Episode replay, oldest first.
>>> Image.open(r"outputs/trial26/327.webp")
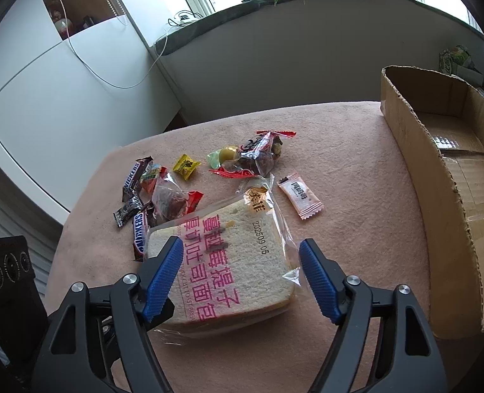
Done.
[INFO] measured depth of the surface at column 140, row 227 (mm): 188
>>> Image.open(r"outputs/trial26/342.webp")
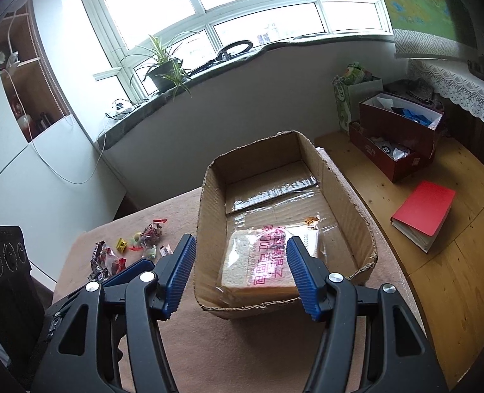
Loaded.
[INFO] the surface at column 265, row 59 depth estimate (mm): 589
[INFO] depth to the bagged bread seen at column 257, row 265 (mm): 186
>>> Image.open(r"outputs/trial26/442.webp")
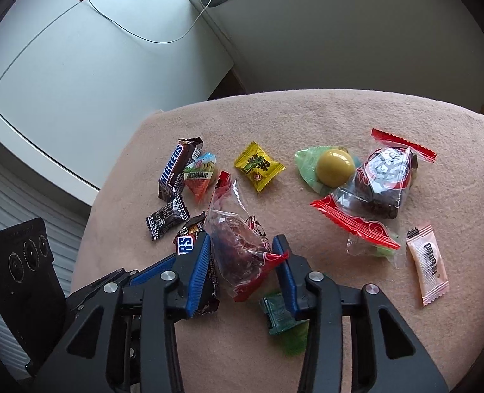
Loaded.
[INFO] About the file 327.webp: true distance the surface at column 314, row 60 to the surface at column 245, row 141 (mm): 509
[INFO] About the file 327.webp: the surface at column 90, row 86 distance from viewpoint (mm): 367
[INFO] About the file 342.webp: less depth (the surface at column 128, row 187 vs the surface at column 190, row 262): surface at column 190, row 262
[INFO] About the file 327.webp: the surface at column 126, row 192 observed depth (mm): 257
